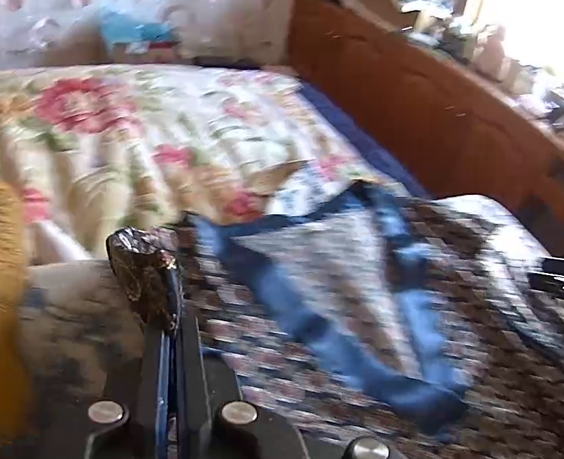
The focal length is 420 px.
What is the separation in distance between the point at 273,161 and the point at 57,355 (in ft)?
2.58

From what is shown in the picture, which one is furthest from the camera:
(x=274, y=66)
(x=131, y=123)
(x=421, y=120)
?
(x=274, y=66)

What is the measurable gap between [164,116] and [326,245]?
0.76 meters

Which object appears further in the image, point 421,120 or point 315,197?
point 421,120

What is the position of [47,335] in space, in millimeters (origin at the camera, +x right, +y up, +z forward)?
(-129, -62, 206)

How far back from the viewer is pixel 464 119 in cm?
138.7

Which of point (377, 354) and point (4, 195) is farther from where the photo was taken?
point (377, 354)

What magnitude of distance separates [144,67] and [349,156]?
0.66 metres

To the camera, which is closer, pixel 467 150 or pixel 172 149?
pixel 172 149

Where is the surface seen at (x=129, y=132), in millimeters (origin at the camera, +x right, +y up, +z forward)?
(-325, 213, 856)

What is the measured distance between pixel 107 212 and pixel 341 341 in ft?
1.68

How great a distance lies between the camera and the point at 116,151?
2.586 feet

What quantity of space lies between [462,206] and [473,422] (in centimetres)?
29.1

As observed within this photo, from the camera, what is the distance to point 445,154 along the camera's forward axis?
1.48 m

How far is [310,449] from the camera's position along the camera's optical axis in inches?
2.94

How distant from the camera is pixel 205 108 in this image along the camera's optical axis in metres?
1.06

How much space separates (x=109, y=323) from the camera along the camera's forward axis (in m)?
0.23

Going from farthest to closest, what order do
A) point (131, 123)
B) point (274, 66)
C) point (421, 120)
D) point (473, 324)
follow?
1. point (274, 66)
2. point (421, 120)
3. point (131, 123)
4. point (473, 324)

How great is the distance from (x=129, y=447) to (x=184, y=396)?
0.064 feet

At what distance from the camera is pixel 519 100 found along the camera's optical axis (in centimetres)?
128.5

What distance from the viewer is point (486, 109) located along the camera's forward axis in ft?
4.27

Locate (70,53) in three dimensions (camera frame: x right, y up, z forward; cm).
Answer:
(-87.8, 77.7, 154.0)

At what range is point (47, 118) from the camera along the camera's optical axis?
0.82m
